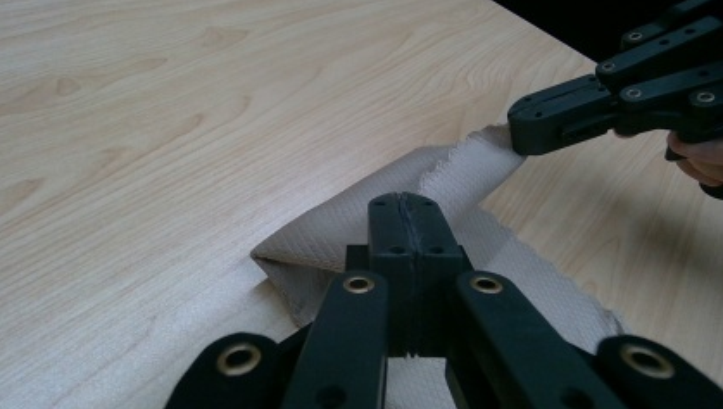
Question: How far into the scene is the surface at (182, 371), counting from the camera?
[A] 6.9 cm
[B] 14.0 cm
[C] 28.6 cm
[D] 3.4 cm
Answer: B

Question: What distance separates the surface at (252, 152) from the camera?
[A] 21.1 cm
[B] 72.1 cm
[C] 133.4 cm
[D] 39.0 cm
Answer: A

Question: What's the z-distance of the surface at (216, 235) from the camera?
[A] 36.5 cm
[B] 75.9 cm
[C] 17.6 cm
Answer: C

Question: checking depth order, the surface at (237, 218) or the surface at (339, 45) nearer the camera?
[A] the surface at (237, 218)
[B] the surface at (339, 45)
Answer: A

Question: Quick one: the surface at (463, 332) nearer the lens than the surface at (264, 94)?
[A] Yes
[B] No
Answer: A

